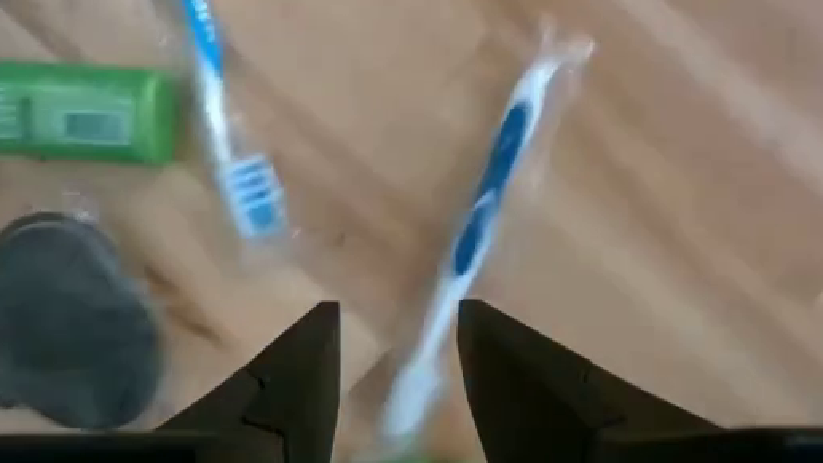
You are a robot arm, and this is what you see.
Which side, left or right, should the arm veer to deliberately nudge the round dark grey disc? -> left
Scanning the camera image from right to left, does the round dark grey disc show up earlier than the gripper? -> no
